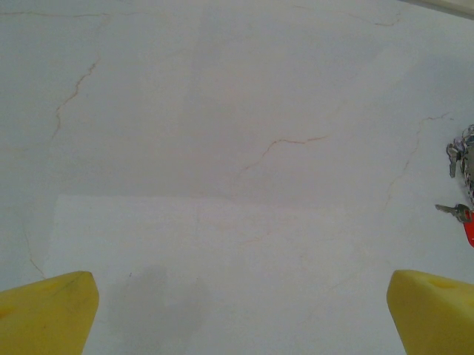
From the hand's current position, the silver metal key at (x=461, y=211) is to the right.
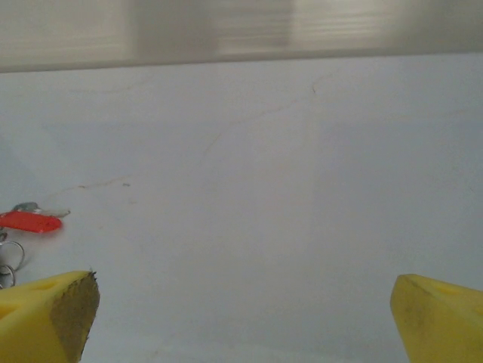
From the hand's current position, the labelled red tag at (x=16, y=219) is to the left.
